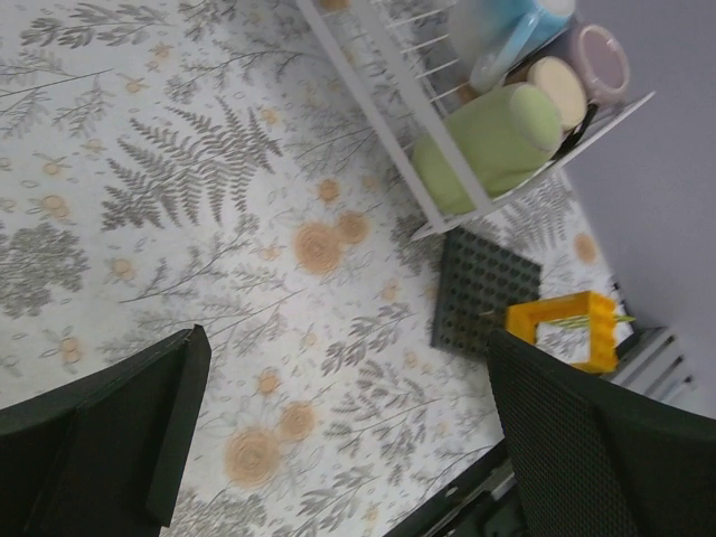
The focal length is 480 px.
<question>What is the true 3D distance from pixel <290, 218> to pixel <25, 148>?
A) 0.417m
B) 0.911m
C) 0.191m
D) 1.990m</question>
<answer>C)</answer>
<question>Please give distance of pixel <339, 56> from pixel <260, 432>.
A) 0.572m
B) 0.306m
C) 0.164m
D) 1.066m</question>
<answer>B)</answer>
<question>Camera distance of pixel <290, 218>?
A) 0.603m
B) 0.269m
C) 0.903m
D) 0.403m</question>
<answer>D)</answer>
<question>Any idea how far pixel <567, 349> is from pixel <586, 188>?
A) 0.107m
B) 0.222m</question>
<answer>B)</answer>
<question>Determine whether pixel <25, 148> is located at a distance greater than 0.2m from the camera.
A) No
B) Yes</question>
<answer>B)</answer>
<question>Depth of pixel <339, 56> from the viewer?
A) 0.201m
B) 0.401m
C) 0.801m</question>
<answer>B)</answer>
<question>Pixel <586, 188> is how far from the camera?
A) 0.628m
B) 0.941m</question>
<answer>A)</answer>
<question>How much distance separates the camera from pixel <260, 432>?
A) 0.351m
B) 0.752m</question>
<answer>A)</answer>
